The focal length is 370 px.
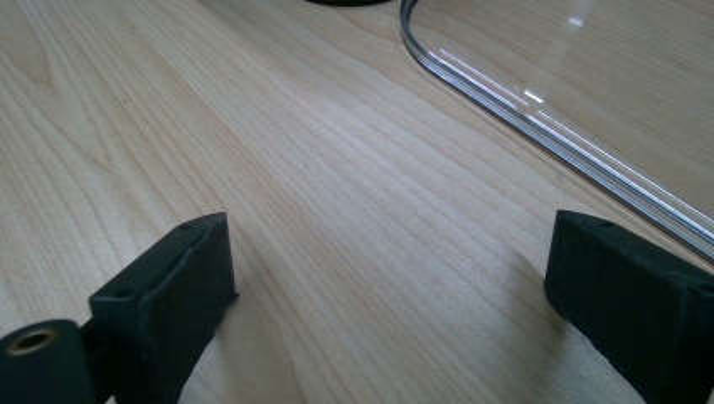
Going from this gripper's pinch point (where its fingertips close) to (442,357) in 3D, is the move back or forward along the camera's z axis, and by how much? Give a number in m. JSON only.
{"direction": "back", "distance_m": 0.021}

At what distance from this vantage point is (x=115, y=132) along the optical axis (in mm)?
124

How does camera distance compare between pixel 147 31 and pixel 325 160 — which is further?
pixel 147 31

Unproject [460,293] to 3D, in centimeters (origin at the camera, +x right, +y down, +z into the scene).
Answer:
(2.8, 2.5, 9.9)

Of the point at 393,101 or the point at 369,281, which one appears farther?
the point at 393,101

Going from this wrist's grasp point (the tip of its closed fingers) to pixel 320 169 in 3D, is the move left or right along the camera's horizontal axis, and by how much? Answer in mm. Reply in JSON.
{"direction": "left", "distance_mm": 20}

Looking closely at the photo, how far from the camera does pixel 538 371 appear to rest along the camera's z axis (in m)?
0.090

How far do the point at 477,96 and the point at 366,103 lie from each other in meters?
0.040

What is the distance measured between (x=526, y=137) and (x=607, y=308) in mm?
70

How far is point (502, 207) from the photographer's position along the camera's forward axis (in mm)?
111

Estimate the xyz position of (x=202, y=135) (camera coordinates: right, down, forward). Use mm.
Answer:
(-52, -22, 123)

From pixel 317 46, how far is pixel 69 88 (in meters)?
0.093

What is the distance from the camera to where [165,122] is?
0.126 meters

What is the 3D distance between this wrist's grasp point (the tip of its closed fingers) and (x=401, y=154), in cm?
2.4

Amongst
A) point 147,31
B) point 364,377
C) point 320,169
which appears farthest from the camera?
point 147,31

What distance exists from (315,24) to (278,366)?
0.129 m

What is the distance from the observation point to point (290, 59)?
14.1cm

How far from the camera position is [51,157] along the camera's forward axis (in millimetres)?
119

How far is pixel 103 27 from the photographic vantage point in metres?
0.149

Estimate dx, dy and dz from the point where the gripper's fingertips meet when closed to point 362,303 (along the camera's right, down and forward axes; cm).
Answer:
(-0.7, 2.1, -1.5)

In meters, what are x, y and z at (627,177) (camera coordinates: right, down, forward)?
(0.086, -0.008, 0.115)

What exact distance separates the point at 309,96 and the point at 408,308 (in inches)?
3.18

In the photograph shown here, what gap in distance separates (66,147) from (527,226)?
15.0 cm

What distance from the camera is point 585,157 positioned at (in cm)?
11.9

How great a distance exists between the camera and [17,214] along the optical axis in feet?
0.358

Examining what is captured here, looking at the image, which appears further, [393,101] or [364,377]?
[393,101]

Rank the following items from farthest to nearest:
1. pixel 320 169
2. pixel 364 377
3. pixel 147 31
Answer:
pixel 147 31, pixel 320 169, pixel 364 377
